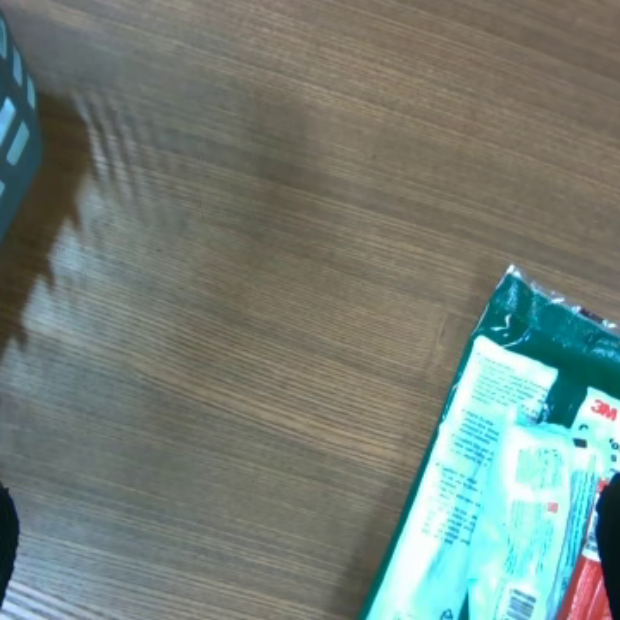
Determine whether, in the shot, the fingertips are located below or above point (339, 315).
Below
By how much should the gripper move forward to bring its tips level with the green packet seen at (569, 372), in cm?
20.4 cm
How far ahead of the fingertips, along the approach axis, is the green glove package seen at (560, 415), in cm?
18.7 cm
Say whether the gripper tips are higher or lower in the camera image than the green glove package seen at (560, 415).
Lower
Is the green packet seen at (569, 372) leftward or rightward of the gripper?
Right
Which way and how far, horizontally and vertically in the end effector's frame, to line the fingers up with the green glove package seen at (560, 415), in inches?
5.7 in to the right / 4.7 in down
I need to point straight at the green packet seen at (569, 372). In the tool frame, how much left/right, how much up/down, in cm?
15.2 cm to the right / 10.2 cm down
